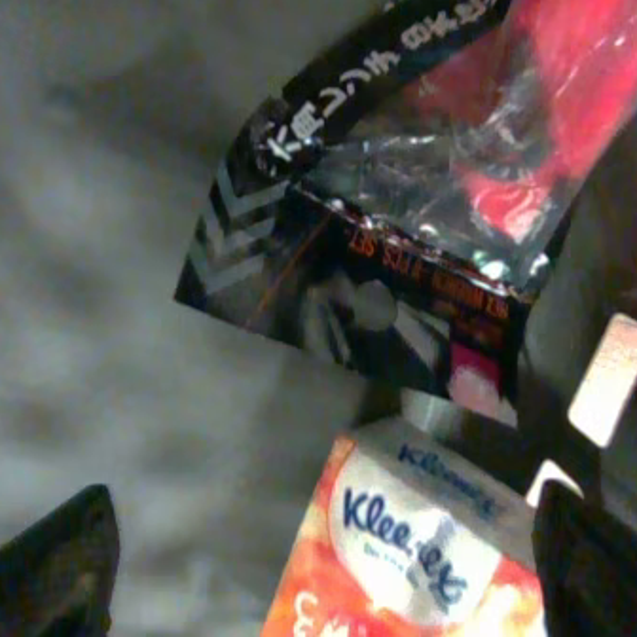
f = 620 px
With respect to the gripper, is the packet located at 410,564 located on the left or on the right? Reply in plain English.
The lateral correction needed for the packet located at 410,564 is to the right.
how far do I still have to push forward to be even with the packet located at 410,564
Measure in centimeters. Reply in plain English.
The remaining forward travel before the fingers are even with the packet located at 410,564 is 1.3 cm.
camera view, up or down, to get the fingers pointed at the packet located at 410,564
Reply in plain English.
Per the wrist feed, pointing the jaws at the packet located at 410,564 needs a move down.
